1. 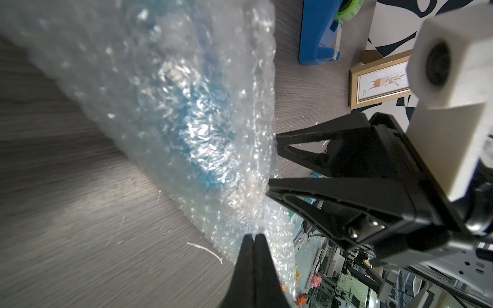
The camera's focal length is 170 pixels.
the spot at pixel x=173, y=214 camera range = 5.5 in
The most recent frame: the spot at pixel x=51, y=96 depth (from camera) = 2.9 in
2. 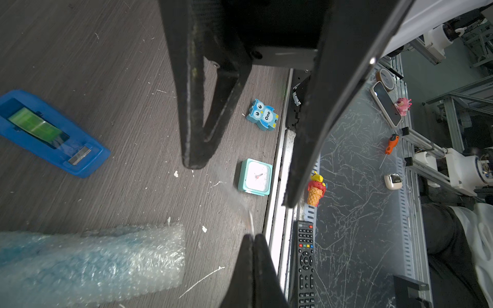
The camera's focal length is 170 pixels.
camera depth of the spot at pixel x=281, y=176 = 15.8 in
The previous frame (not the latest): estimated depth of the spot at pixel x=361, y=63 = 23.4 in
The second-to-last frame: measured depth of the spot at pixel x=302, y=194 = 4.7 in
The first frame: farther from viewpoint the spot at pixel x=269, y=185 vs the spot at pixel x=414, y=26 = The spot at pixel x=414, y=26
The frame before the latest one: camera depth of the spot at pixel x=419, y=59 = 3.7 in
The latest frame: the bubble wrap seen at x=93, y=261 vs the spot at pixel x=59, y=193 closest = The bubble wrap seen at x=93, y=261
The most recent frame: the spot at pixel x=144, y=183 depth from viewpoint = 11.4 in
